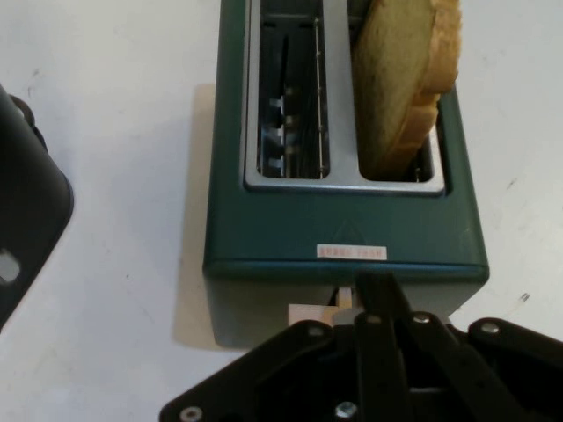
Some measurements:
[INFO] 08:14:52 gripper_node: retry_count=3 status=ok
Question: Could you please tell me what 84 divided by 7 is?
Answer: 84 divided by 7 is 12.

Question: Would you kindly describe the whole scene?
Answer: A dark green toaster with a metal-rimmed top stands on a white, slightly marked surface, with bread sticking out of the right slot and the left slot empty. A black gripper with visible screws reaches in from the bottom, near a pale piece on the toaster's front. Part of a dark object is visible at the left edge.

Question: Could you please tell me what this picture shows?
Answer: A robot gripper is in front of a two-slot toaster with bread in one of its slots, on a pale surface.

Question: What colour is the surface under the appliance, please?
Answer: White or pale grey

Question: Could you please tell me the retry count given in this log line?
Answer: 3 retries

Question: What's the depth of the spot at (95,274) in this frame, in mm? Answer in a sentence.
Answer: Relative to the camera, the spot at (95,274) sits at a depth of 381 mm.

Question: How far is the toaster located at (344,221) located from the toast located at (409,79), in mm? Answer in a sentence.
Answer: The straight-line distance between the toaster located at (344,221) and the toast located at (409,79) is 71 mm.

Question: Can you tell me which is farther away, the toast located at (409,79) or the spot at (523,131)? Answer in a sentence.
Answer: From the camera's viewpoint, the farther of the toast located at (409,79) and the spot at (523,131) is the spot at (523,131).

